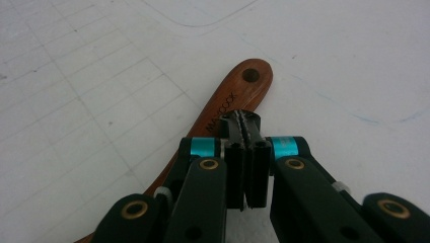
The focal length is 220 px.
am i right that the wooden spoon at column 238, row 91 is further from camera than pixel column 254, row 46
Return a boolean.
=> false
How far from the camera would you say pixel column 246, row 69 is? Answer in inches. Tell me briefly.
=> Pixel column 246, row 69 appears at a camera distance of 4.2 inches.
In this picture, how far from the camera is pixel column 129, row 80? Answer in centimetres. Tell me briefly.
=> From where the picture was taken, pixel column 129, row 80 is about 13.5 centimetres away.
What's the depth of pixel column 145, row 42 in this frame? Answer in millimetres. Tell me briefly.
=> Pixel column 145, row 42 appears at a camera distance of 152 millimetres.
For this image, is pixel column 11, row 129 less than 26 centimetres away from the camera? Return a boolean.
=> true
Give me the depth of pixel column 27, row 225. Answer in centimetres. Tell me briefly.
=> The z-distance from the camera to pixel column 27, row 225 is 9.5 centimetres.
